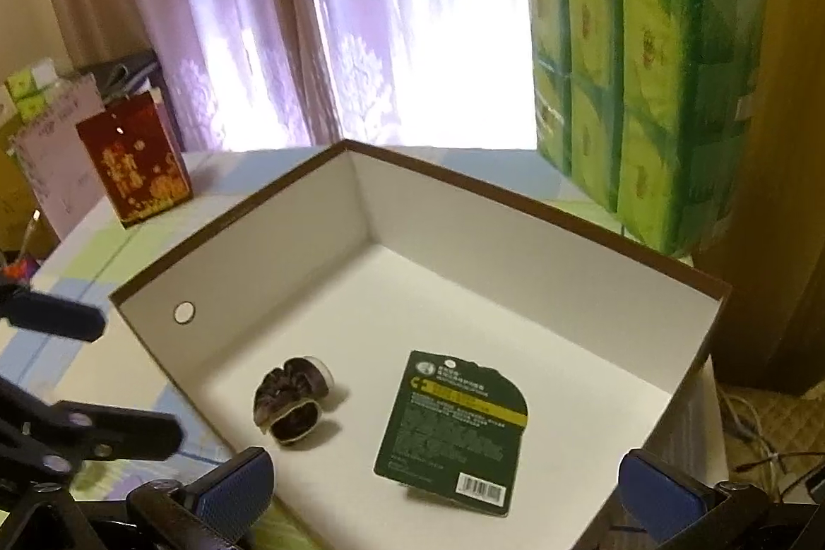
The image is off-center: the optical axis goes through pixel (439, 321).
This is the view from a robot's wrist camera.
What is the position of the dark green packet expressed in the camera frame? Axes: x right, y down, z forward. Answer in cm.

(0.5, 6.8, 33.6)

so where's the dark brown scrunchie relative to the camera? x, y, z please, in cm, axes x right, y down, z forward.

(-10.5, 5.9, 35.3)

